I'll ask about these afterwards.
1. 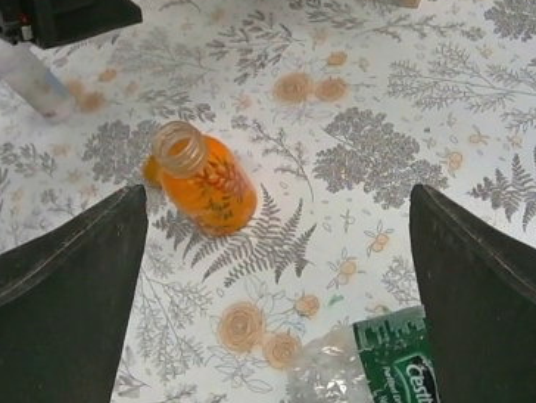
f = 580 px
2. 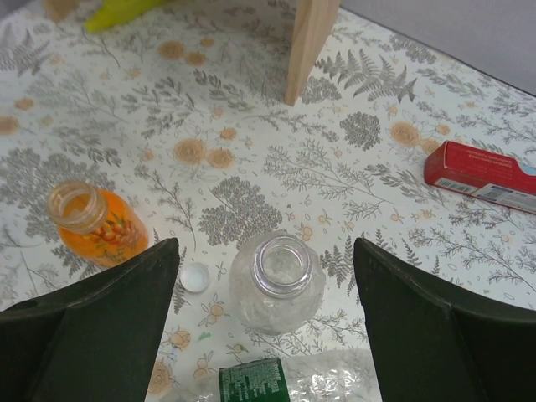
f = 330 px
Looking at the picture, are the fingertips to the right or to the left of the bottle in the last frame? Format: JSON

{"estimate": "right"}

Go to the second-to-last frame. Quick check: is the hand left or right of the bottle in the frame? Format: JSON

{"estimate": "left"}

